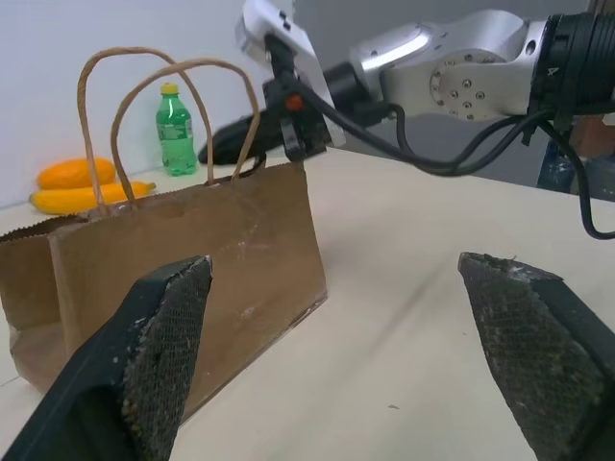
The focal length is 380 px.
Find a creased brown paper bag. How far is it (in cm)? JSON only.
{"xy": [69, 268], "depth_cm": 18.2}
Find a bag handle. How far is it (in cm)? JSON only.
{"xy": [176, 67], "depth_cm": 22.0}
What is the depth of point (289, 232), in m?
0.305
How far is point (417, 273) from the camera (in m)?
0.381
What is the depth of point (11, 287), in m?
0.206
